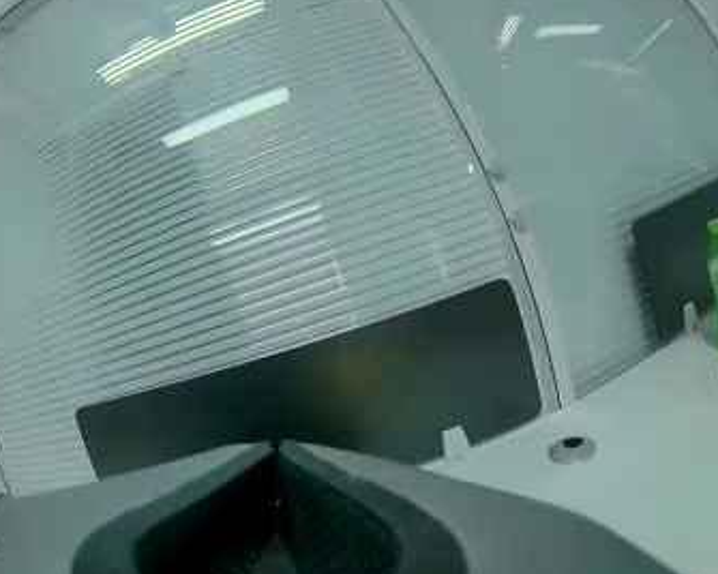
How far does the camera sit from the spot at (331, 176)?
About 53.9 cm
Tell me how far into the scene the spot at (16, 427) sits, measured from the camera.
About 43.3 cm
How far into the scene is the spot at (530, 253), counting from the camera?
About 55.2 cm
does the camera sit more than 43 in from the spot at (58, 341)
No
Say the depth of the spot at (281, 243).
About 52.4 cm
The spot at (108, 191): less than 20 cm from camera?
No
